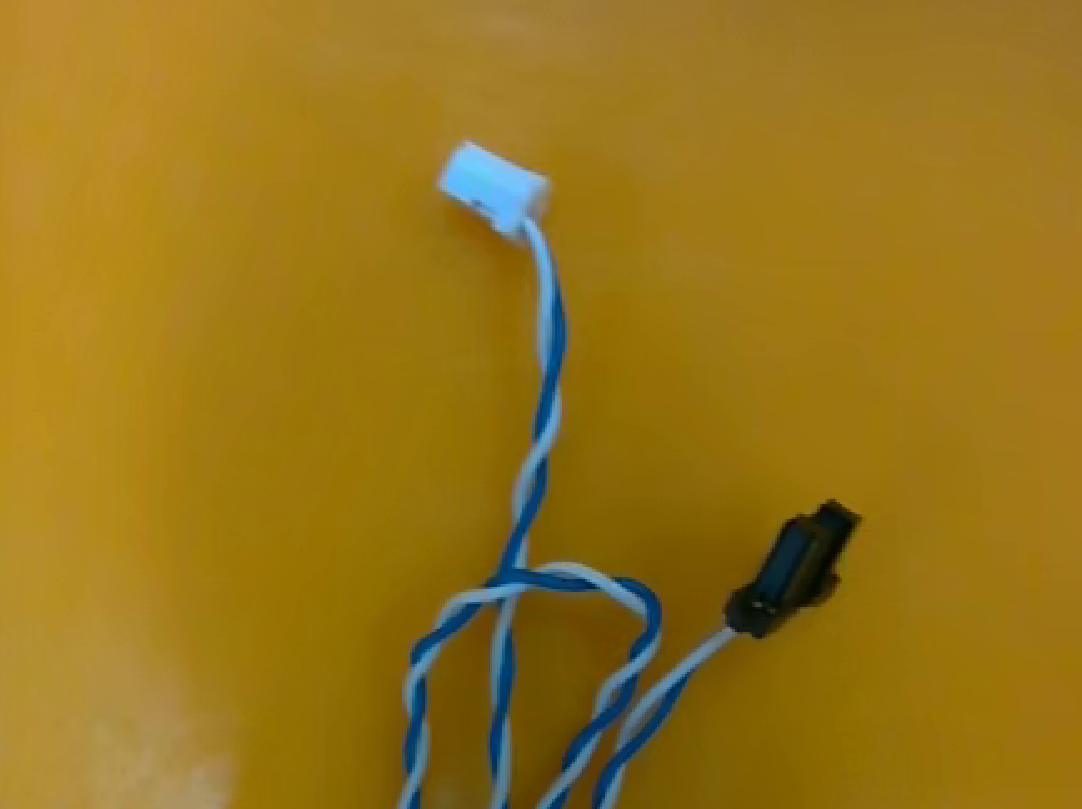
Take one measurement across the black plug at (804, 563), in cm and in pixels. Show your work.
True size ≈ 1.4 cm
Opposite edges: (749, 636), (845, 510)
Size in pixels = √((845 − 749)² + (636 − 510)²) = 158 px
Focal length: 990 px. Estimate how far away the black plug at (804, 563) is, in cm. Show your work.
Distance = focal length × true size / size in pixels = 990 × 1.4 / 158 = 8.8 cm
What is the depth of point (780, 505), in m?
0.10
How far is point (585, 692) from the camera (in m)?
0.10
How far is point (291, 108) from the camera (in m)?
0.09
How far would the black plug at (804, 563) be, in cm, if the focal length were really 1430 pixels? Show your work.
Distance = focal length × true size / size in pixels = 1430 × 1.4 / 158 = 12.7 cm
